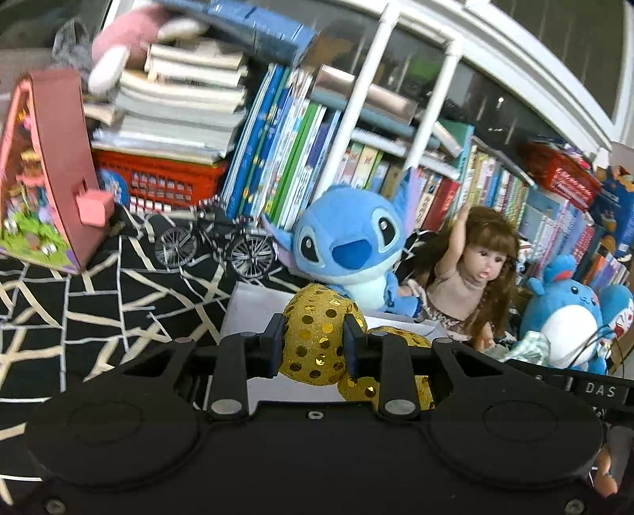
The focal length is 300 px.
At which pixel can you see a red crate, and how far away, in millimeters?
[159, 178], 374 millimeters

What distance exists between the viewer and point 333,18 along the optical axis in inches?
19.30

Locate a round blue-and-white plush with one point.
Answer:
(571,317)

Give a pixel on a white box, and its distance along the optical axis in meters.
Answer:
(254, 309), 0.357 meters

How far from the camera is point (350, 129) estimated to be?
0.390m

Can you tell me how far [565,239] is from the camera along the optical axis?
1.766 ft

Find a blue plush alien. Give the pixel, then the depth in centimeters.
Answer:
(349, 246), 34.1 centimeters

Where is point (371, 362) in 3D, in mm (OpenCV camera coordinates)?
(20, 40, 97)

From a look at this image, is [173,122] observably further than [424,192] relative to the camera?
No

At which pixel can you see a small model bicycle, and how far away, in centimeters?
[214, 246], 40.2 centimeters

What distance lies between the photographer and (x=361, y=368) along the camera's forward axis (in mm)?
98

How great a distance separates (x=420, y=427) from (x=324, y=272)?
0.321 metres

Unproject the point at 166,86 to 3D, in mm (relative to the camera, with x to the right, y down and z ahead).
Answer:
(-197, -215, 312)

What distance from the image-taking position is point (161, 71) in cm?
32.5

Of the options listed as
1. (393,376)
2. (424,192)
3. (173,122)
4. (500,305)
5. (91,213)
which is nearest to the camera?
(393,376)

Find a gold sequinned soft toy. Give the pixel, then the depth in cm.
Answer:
[317,337], 13.1 cm

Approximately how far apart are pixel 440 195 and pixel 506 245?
14.7 centimetres

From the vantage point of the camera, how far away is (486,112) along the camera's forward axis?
0.635m

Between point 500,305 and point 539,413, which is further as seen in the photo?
point 500,305

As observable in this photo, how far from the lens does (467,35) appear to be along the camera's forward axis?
0.465 m

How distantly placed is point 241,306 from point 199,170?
0.184 m

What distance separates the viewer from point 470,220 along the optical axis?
40.3 centimetres

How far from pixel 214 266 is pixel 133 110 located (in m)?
0.255
